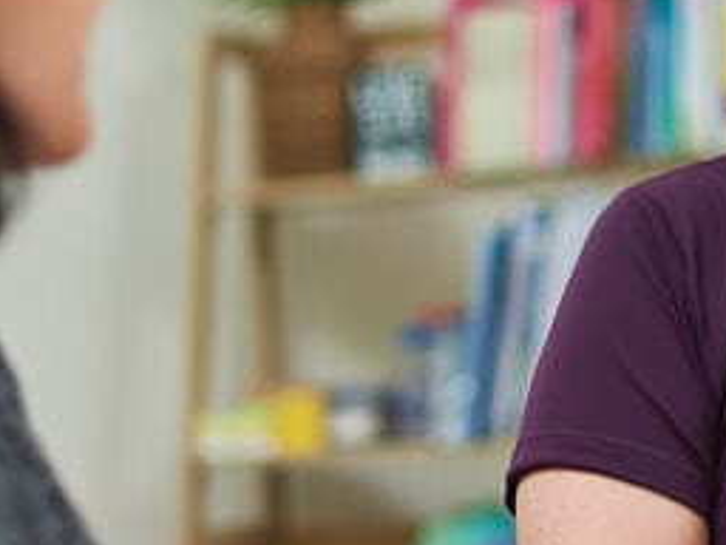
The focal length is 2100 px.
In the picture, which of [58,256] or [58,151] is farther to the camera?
[58,256]

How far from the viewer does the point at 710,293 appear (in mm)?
1395

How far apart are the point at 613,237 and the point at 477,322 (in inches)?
79.9

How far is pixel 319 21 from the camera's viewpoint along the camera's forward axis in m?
3.56

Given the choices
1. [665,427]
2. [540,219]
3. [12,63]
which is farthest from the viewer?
[540,219]

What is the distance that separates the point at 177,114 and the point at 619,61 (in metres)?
0.88

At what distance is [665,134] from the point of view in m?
3.28

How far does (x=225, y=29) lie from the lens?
3736 mm

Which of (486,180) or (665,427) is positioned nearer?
(665,427)

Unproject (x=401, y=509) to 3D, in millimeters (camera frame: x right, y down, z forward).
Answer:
(72, 436, 3909)

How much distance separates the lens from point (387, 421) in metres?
3.59

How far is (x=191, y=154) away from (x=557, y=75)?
2.54 ft

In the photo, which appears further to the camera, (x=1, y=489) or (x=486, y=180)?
(x=486, y=180)

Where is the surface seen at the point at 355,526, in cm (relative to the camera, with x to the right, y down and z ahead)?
(-1, 46, 388)

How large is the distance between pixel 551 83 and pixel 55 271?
914 millimetres

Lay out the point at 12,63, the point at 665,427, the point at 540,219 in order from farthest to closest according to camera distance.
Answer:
the point at 540,219 → the point at 665,427 → the point at 12,63

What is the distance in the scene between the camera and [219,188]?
364cm

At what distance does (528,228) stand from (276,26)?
25.9 inches

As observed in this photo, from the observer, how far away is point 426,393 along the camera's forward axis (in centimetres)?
356

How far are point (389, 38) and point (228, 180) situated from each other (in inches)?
16.8

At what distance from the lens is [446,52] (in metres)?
3.55

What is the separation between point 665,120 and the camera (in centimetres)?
329

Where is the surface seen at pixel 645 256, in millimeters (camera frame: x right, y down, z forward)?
(189, -10, 1401)
